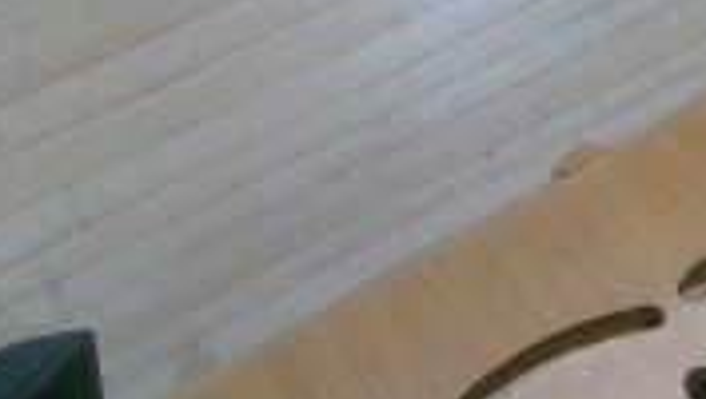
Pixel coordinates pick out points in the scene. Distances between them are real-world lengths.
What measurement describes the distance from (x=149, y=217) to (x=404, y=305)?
0.140 ft

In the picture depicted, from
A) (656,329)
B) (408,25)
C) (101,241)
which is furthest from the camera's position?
(408,25)

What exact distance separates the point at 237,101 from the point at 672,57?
7.2 centimetres

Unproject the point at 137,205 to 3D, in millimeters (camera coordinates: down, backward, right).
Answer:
(1, -134, -32)

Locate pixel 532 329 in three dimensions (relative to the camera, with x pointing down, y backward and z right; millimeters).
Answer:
(17, -108, 23)

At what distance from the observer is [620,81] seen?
0.141 m

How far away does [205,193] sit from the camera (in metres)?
0.134

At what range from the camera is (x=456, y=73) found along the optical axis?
14.5cm

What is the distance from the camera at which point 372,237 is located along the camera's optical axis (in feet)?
0.416

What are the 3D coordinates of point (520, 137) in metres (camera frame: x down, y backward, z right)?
(-0.010, -0.136, 0.026)

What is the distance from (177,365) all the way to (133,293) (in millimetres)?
14

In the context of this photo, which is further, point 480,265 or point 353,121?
point 353,121

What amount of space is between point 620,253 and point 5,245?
0.088 metres

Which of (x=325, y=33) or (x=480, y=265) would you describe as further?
(x=325, y=33)

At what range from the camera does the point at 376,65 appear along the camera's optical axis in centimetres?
14.7

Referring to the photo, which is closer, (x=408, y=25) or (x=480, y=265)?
(x=480, y=265)

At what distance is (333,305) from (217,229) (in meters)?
0.026

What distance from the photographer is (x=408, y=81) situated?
0.475 feet

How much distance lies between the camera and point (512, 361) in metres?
0.106

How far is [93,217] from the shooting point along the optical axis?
13.3cm

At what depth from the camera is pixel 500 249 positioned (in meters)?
0.117

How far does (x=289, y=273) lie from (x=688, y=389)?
2.24 inches

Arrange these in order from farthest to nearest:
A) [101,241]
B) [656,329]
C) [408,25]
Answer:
[408,25]
[101,241]
[656,329]
